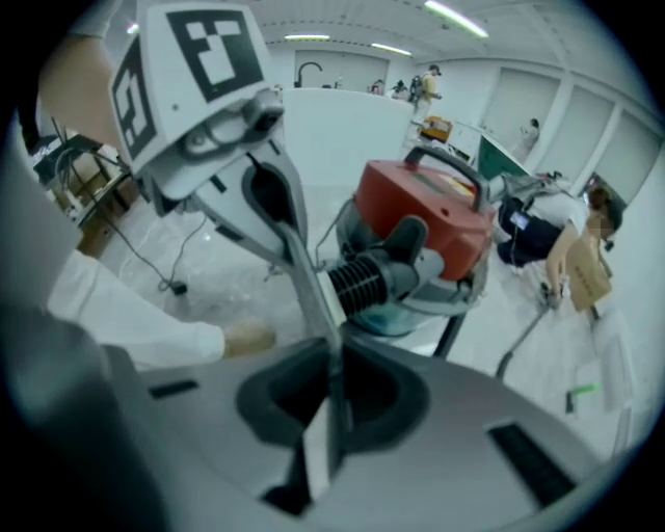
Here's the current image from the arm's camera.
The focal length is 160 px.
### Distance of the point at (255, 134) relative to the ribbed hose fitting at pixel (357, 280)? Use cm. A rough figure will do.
14

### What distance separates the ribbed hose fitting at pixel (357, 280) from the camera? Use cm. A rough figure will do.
13

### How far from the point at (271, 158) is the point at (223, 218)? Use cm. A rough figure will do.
7

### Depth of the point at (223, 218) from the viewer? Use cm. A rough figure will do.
8

